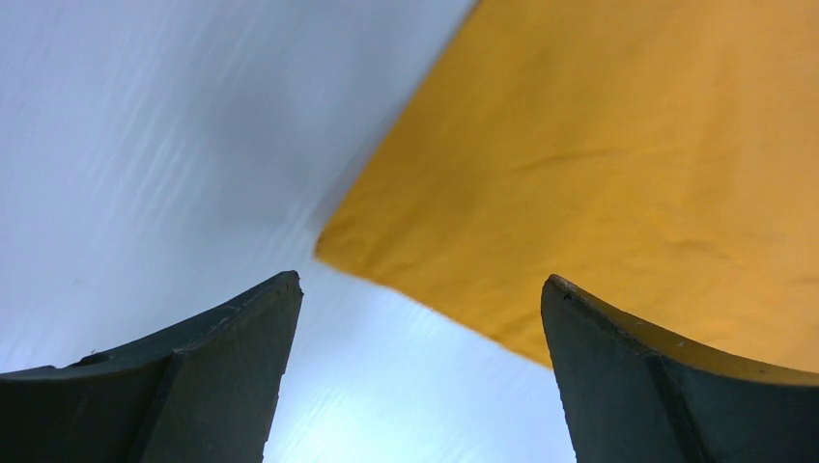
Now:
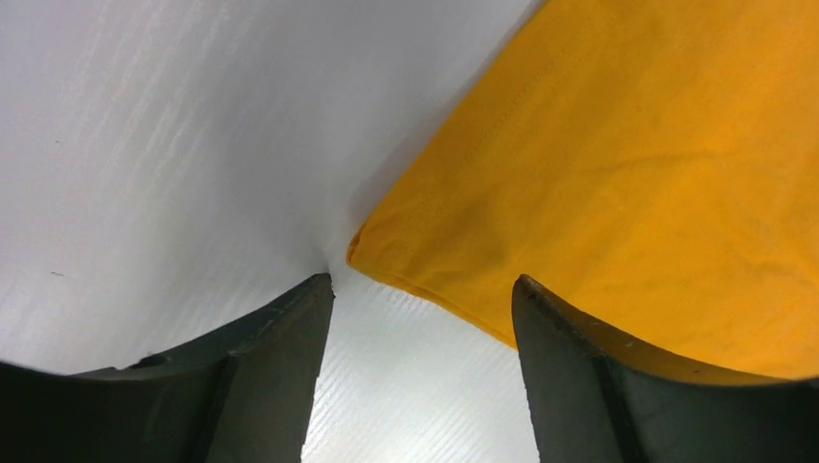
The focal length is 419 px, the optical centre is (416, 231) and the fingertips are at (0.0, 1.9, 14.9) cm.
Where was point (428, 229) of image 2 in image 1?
[381, 227]
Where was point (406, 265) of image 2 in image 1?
[366, 259]
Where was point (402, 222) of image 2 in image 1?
[357, 222]
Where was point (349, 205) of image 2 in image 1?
[312, 209]
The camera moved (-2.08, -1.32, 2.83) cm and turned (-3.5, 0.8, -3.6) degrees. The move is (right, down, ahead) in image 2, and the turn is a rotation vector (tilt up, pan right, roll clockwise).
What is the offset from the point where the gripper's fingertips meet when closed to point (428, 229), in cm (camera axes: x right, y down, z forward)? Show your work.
Same point in image 1: (381, 227)
Lens distortion: small
Corrected for the turn = (381, 227) rotated by (3.5, -0.8, 3.6) degrees = (376, 199)
Disparity in x = 376 − 428 = -52 px
Pixels from centre = 376 − 416 = -40 px
Depth = (focal length × move right − pixels from centre × move ahead) ÷ disparity = (419 × (-2.08) − (-40) × 2.83) ÷ (-52) = (-871.52 − (-113.2)) ÷ (-52) = -758.32 ÷ (-52) = 14.6 cm
Right of the camera = (x − centre x) × depth ÷ focal length = (428 − 416) × 14.6 ÷ 419 = 0.4 cm
Down from the camera = (y − centre y) × depth ÷ focal length = (229 − 231) × 14.6 ÷ 419 = -0.1 cm
From the fingertips = (right, down, depth) − fingertips = (0.4, -0.1, 14.6) − (0.0, 1.9, 14.9) = (0.4, -2.0, -0.3) cm
Between the fingers? maybe
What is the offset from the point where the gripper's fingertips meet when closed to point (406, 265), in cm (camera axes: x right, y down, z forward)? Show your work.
Same point in image 1: (366, 259)
Lens distortion: small
Corrected for the turn = (366, 259) rotated by (3.5, -0.8, 3.6) degrees = (359, 230)
Disparity in x = 359 − 406 = -47 px
Pixels from centre = 359 − 416 = -57 px
Depth = (focal length × move right − pixels from centre × move ahead) ÷ disparity = (419 × (-2.08) − (-57) × 2.83) ÷ (-47) = (-871.52 − (-161.31)) ÷ (-47) = -710.21 ÷ (-47) = 15.1 cm
Right of the camera = (x − centre x) × depth ÷ focal length = (406 − 416) × 15.1 ÷ 419 = -0.4 cm
Down from the camera = (y − centre y) × depth ÷ focal length = (265 − 231) × 15.1 ÷ 419 = 1.2 cm
From the fingertips = (right, down, depth) − fingertips = (-0.4, 1.2, 15.1) − (0.0, 1.9, 14.9) = (-0.4, -0.7, 0.2) cm
Between the fingers? maybe
